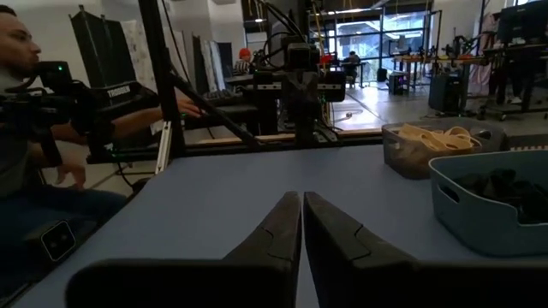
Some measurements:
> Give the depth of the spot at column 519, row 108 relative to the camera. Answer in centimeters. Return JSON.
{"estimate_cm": 365.7}
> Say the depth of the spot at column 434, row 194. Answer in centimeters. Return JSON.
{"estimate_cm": 39.5}
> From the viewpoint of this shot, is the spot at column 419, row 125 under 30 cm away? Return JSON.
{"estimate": false}
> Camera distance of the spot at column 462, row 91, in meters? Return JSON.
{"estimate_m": 3.712}
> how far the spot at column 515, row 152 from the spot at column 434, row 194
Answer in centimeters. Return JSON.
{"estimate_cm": 13.9}
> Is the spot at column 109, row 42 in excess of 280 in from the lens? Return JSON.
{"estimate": false}
